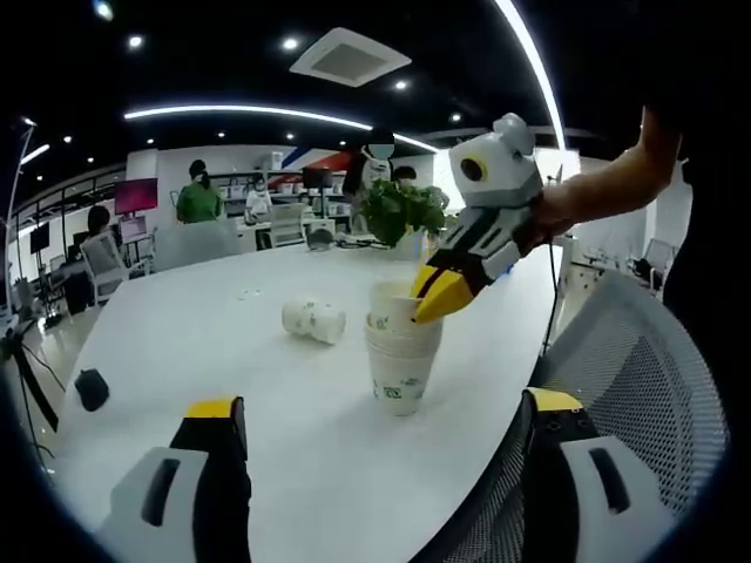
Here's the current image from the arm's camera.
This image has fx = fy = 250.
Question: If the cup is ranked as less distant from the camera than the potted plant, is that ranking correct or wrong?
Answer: Correct

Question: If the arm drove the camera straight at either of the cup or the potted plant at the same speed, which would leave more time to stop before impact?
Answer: The potted plant

